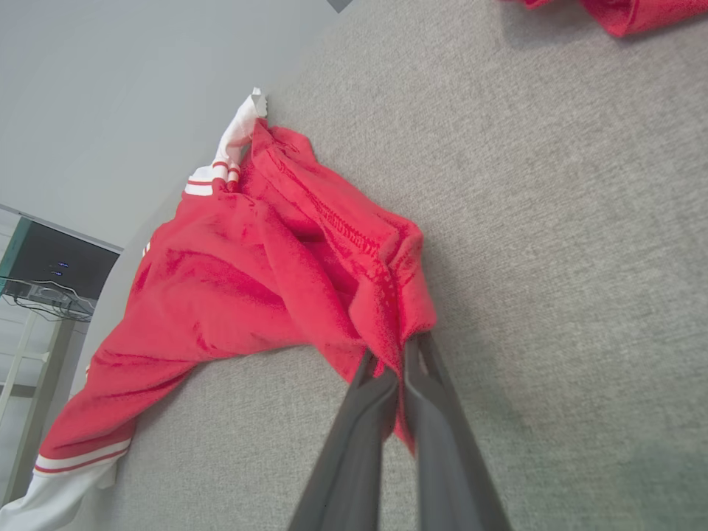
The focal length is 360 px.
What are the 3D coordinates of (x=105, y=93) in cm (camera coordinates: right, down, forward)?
(-46.7, -32.4, 75.2)

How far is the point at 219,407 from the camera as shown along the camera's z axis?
0.215 m

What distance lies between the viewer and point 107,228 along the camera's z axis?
1087 mm

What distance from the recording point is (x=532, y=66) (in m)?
0.142

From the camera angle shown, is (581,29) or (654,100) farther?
(581,29)

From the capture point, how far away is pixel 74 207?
1016mm

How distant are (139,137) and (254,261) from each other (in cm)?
79.6

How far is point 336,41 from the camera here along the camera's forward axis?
0.299 meters

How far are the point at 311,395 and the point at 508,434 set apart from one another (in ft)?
0.304

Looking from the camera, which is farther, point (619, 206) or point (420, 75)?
point (420, 75)

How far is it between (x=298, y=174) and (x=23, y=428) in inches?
116.28

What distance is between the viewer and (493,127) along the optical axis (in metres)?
0.144

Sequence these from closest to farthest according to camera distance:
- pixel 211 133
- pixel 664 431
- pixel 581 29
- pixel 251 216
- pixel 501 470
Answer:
pixel 664 431 → pixel 501 470 → pixel 581 29 → pixel 251 216 → pixel 211 133

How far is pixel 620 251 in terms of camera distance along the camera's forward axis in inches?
3.82

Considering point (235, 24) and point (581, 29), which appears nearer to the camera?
point (581, 29)

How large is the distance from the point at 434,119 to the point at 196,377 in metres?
0.215

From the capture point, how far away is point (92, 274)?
193.0 centimetres

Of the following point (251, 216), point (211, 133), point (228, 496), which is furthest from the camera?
point (211, 133)

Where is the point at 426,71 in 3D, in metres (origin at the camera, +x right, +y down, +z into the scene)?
(0.037, -0.098, 0.189)

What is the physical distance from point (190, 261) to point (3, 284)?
202.2 cm

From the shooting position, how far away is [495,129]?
5.64 inches

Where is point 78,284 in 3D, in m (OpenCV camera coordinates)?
(-1.318, 0.095, 1.864)
